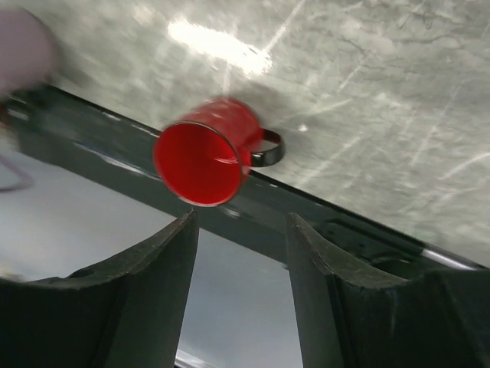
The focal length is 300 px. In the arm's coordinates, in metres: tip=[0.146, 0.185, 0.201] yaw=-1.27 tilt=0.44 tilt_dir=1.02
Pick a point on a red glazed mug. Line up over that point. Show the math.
Red glazed mug: at (207, 152)
Going straight down, the gripper lands at: (304, 106)
Offset right in the picture ≈ -0.104 m
Offset up in the picture ≈ -0.057 m
Picture right, in the arm's axes = (cos(yaw), sin(yaw)) = (cos(-1.27), sin(-1.27)) = (0.296, -0.955)
Picture up, in the arm's axes = (-sin(yaw), cos(yaw)) = (0.955, 0.296)
Move = offset right × picture right + offset up × picture up = -0.104 × (0.296, -0.955) + (-0.057) × (0.955, 0.296) = (-0.085, 0.082) m
Target = tip + move = (0.146, 0.185) + (-0.085, 0.082) = (0.061, 0.267) m
Distance to move = √((-0.085)² + 0.082²) = 0.118 m
Lined up already (within 0.02 m)? 0.118 ≥ 0.02, so no
